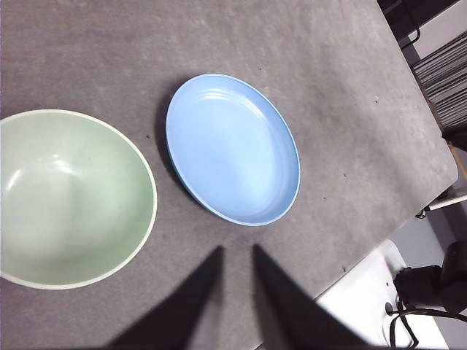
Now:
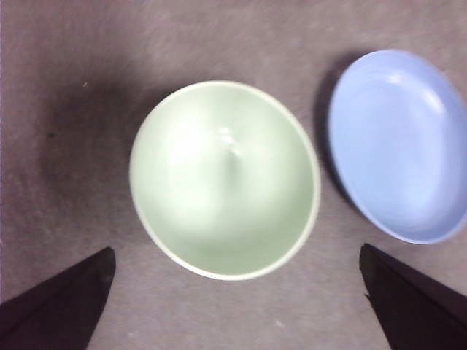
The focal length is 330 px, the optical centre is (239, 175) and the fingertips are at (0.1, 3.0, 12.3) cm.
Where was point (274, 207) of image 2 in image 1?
[123, 218]
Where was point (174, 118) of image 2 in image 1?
out of view
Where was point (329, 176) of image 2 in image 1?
[178, 184]
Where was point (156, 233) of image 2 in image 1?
out of view
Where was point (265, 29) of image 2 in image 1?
[96, 63]
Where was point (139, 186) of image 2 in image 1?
out of view
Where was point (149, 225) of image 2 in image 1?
out of view
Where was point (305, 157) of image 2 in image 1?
[142, 169]
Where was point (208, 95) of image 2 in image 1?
[33, 123]
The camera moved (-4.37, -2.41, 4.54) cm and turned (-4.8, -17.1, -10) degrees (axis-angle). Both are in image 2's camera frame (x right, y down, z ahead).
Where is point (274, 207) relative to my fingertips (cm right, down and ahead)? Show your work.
In image 1: (123, 218)
Lens distortion: small
Corrected for the turn = (123, 218) rotated by (4.8, 17.1, 10) degrees = (223, 177)
Disparity in x = 223 − 274 = -51 px
Pixels from centre = 223 − 239 = -16 px
Depth = (focal length × move right − pixels from centre × move ahead) ÷ disparity = (330 × (-4.37) − (-16) × 4.54) ÷ (-51) = (-1442.1 − (-72.64)) ÷ (-51) = -1369.46 ÷ (-51) = 26.9 cm
Right of the camera = (x − centre x) × depth ÷ focal length = (274 − 239) × 26.9 ÷ 330 = 2.9 cm
Down from the camera = (y − centre y) × depth ÷ focal length = (207 − 175) × 26.9 ÷ 330 = 2.6 cm
From the fingertips = (right, down, depth) − fingertips = (2.9, 2.6, 26.9) − (0.1, 3.0, 12.3) = (2.8, -0.4, 14.6) cm
Between the fingers? no
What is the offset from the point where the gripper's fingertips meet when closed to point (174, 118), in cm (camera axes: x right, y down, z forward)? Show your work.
In image 1: out of view, so can't triangulate
Depth by eye ≈ 23.8 cm
Right of the camera = (x − centre x) × depth ÷ focal length = (174 − 239) × 23.8 ÷ 330 = -4.7 cm
Down from the camera = (y − centre y) × depth ÷ focal length = (118 − 175) × 23.8 ÷ 330 = -4.1 cm
From the fingertips = (right, down, depth) − fingertips = (-4.7, -4.1, 23.8) − (0.1, 3.0, 12.3) = (-4.8, -7.1, 11.5) cm
Between the fingers? no
